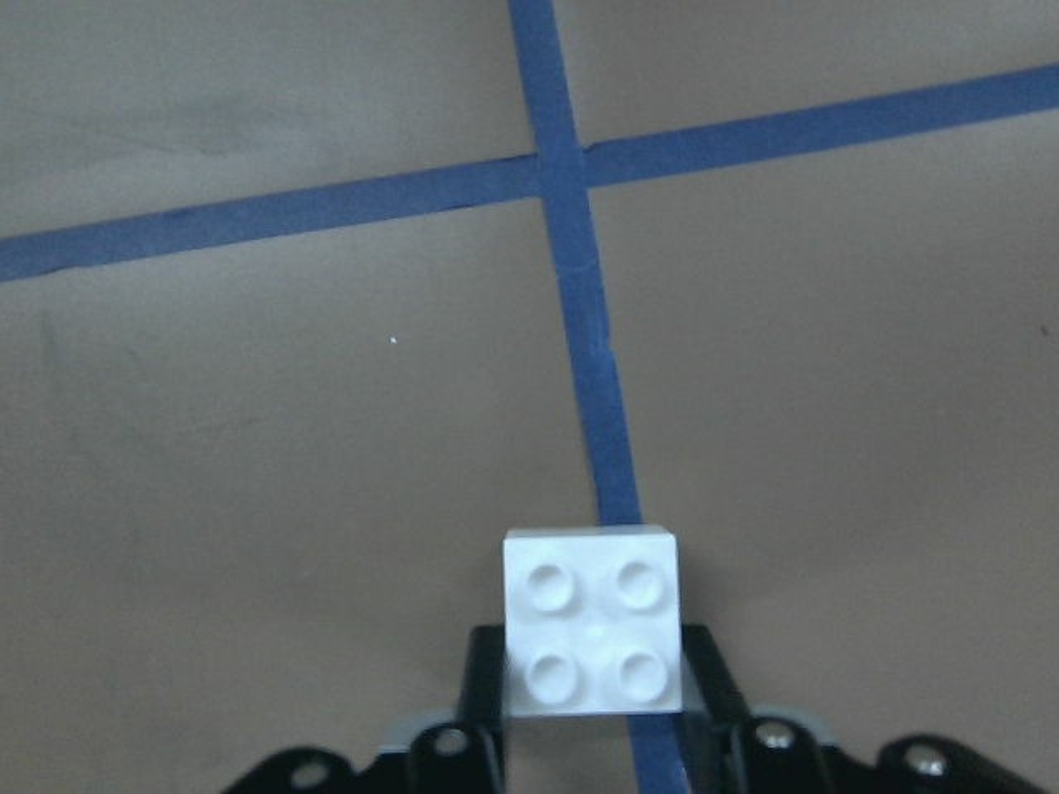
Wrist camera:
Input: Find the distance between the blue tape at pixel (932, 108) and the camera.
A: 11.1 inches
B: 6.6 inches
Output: B
